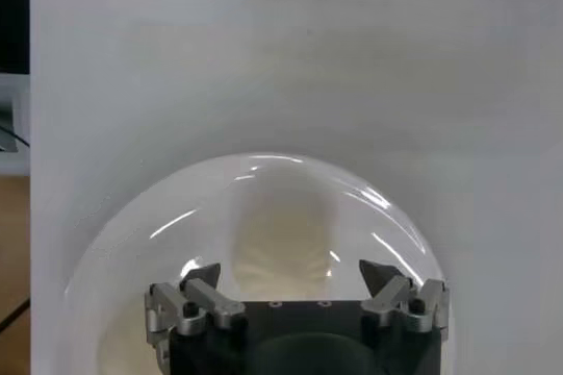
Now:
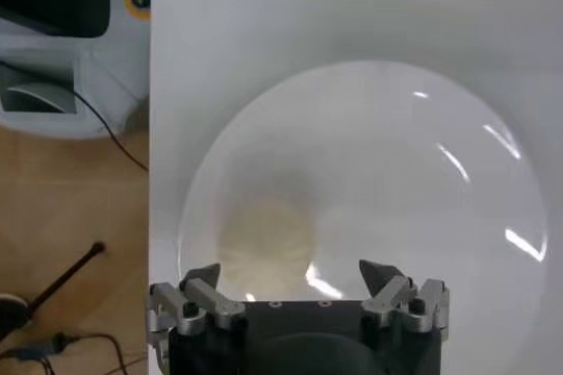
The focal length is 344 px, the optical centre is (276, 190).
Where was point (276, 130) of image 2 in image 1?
[166, 221]
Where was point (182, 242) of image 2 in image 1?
[62, 345]
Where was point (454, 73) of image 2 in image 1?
[359, 153]
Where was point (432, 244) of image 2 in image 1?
hidden
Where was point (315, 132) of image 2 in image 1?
[211, 221]
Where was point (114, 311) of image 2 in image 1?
hidden
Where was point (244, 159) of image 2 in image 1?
[131, 253]
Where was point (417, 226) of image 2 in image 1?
hidden
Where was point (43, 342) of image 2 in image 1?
out of view
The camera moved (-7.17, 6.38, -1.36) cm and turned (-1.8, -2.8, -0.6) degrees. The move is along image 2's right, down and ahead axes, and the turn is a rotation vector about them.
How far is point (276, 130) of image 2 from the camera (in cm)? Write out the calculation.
Same point in image 1: (166, 221)
Lens distortion: small
Corrected for the turn = (166, 221) rotated by (1.8, 2.8, 0.6) degrees = (184, 209)
Shift in x = 184 − 276 = -92 px
Pixels from centre = 184 − 276 = -92 px
Depth = (focal length × move right − pixels from centre × move ahead) ÷ shift = (344 × (-7.17) − (-92) × (-1.36)) ÷ (-92) = (-2466.48 − 125.12) ÷ (-92) = -2591.6 ÷ (-92) = 28.2 cm
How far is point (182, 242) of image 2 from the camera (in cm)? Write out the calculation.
Same point in image 1: (62, 345)
Lens distortion: small
Corrected for the turn = (62, 345) rotated by (1.8, 2.8, 0.6) degrees = (86, 326)
Shift in x = 86 − 182 = -96 px
Pixels from centre = 86 − 276 = -190 px
Depth = (focal length × move right − pixels from centre × move ahead) ÷ shift = (344 × (-7.17) − (-190) × (-1.36)) ÷ (-96) = (-2466.48 − 258.4) ÷ (-96) = -2724.88 ÷ (-96) = 28.4 cm
